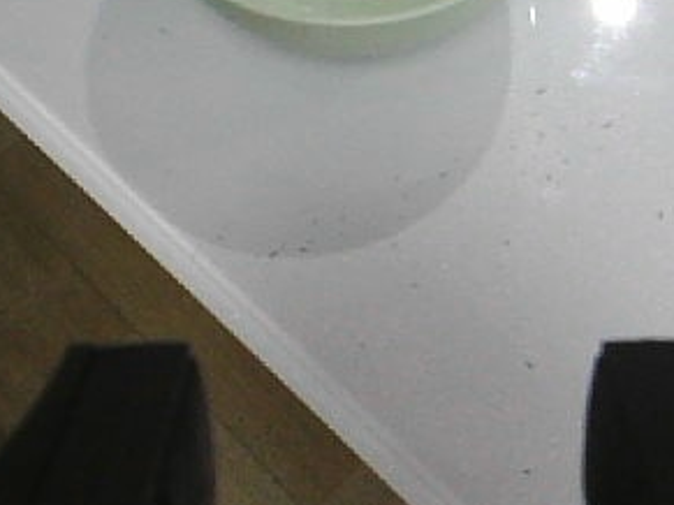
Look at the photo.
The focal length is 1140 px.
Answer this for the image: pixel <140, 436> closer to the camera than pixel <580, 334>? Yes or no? Yes
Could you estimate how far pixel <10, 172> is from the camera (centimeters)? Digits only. 115
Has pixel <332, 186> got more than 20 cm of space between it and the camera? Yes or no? Yes
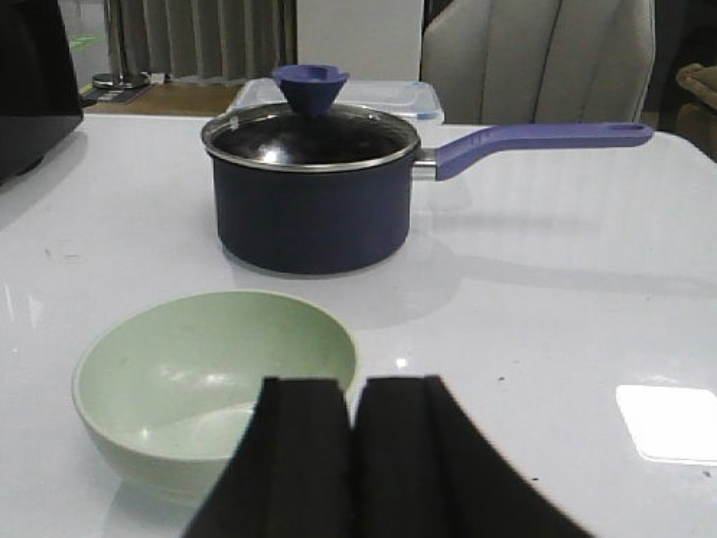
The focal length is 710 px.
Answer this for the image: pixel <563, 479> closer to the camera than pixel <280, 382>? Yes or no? No
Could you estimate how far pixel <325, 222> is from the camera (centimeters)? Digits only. 52
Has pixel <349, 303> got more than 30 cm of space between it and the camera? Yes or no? Yes
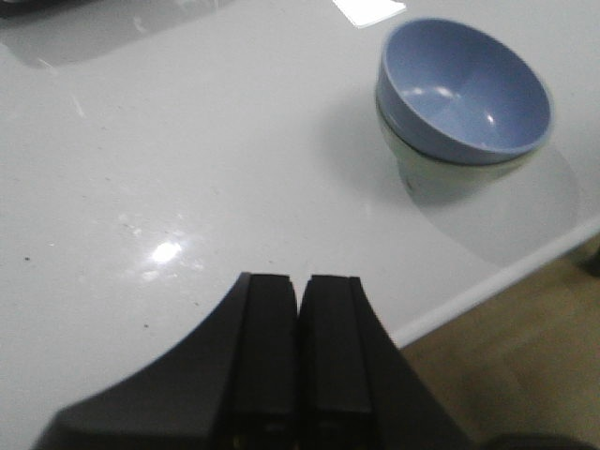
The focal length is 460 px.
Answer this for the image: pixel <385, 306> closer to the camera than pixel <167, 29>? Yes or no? Yes
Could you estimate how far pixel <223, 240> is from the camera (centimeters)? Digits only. 36
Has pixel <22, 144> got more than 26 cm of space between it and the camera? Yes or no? Yes
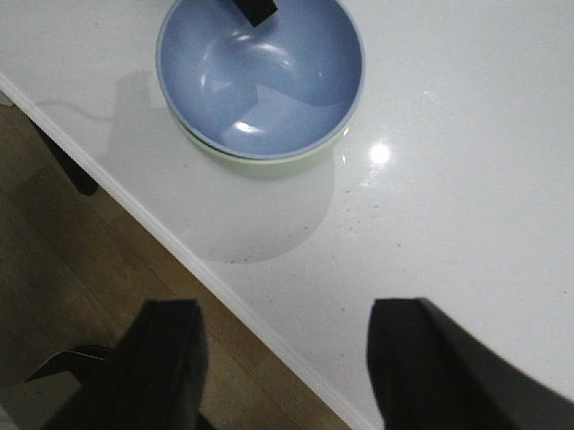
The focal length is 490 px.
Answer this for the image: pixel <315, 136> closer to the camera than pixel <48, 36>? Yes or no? Yes
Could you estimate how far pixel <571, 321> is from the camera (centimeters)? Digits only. 33
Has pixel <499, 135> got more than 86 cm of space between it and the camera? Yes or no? No
